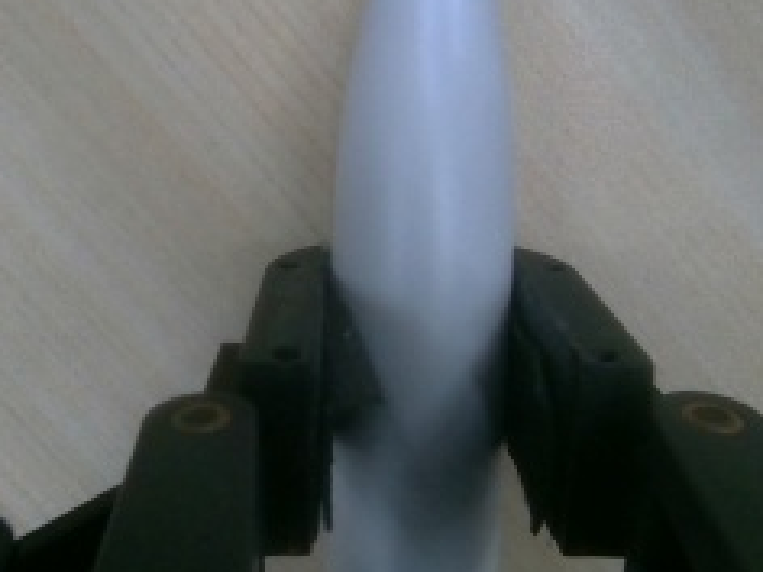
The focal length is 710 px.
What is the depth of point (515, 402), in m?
0.086
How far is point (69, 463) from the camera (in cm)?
12.0
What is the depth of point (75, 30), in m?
0.108
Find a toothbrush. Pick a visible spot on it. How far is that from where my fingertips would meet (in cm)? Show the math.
Where the fingertips would meet: pixel (403, 296), depth: about 11.2 cm
Toothbrush: pixel (421, 243), depth: about 8.1 cm
Forward = object depth - fingertip depth = 8.1 - 11.2 = -3.1 cm
Right of the fingertips: about 0.0 cm
Down from the fingertips: about -0.8 cm
Straight-line distance = sqrt(forward^2 + right^2 + down^2) = sqrt((-3.1)^2 + 0.0^2 + (-0.8)^2) = 3.2 cm
